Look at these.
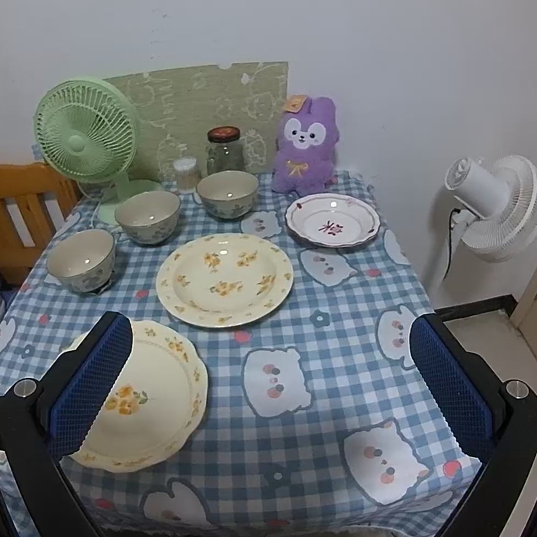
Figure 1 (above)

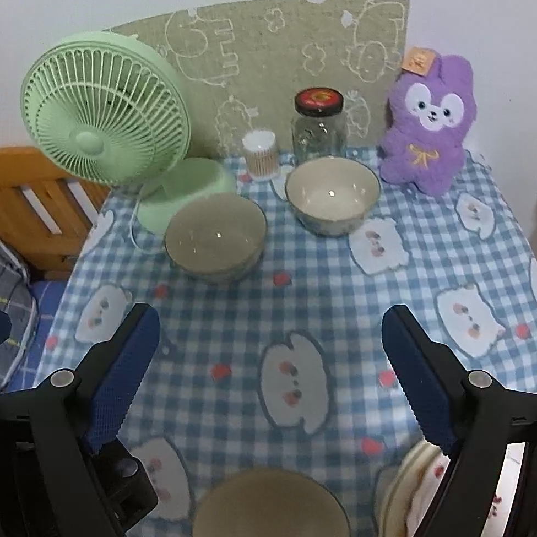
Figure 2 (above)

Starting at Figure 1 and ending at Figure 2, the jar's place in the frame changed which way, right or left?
right
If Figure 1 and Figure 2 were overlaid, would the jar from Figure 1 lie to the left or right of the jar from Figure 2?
left
